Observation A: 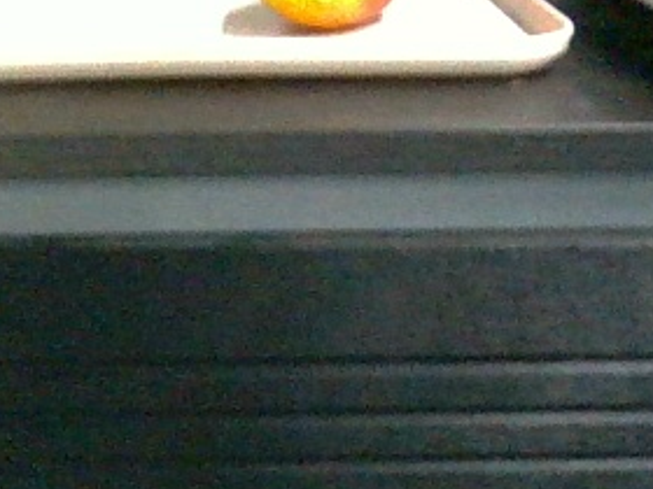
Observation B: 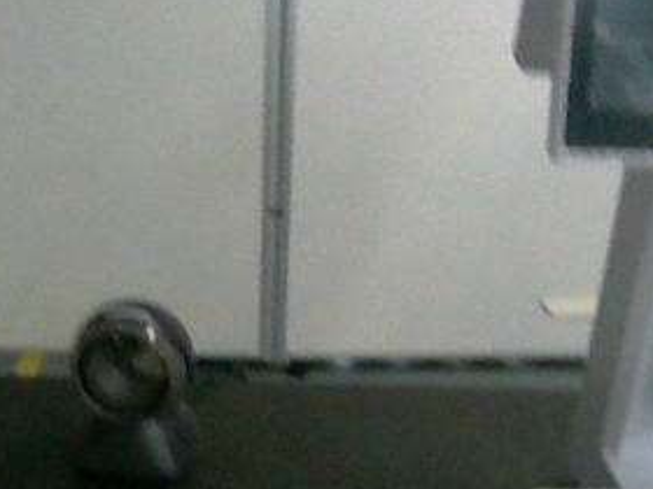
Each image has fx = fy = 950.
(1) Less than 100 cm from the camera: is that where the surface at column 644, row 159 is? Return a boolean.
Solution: true
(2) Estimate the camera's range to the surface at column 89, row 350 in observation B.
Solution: approximately 65.8 cm
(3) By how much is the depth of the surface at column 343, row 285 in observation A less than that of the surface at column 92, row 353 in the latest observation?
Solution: 33.3 cm
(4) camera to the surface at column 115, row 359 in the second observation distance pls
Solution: approximately 66.1 cm
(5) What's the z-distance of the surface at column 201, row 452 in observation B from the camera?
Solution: approximately 72.3 cm
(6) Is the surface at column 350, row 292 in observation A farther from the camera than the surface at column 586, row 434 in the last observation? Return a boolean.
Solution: false
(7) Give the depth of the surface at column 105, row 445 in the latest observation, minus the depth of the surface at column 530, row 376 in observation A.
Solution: 33.0 cm
